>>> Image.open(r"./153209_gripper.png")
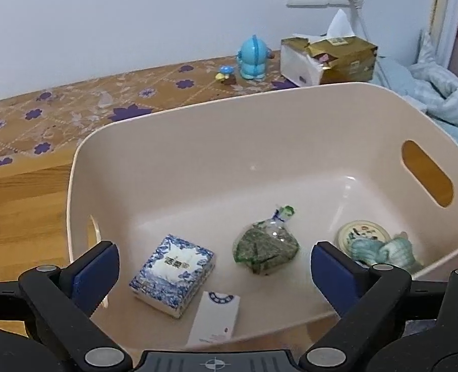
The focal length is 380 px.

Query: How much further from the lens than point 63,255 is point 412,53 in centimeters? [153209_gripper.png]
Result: It's 44.4 centimetres farther away.
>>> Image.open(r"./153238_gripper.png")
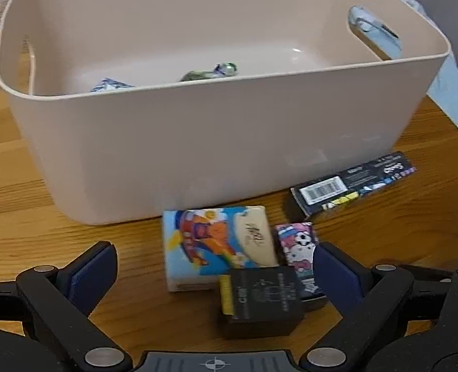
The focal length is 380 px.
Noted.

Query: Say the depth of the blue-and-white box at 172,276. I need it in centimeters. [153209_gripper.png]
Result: The depth is 30.5 centimetres.
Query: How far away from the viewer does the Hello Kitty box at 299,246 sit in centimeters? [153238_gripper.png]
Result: It's 22.4 centimetres away.
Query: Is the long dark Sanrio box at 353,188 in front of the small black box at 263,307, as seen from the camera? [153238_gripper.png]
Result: Nope
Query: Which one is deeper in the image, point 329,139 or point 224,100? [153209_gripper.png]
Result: That's point 329,139.
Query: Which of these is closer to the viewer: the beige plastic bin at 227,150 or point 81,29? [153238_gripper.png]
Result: Looks like the beige plastic bin at 227,150.
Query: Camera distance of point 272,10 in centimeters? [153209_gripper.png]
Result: 62.7 centimetres from the camera.
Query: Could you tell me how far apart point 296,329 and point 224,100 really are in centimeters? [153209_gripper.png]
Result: It comes to 20.9 centimetres.
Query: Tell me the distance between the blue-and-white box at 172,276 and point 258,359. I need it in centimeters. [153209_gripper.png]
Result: Approximately 25.1 centimetres.
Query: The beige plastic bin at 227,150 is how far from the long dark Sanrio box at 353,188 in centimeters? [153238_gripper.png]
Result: roughly 10.8 centimetres
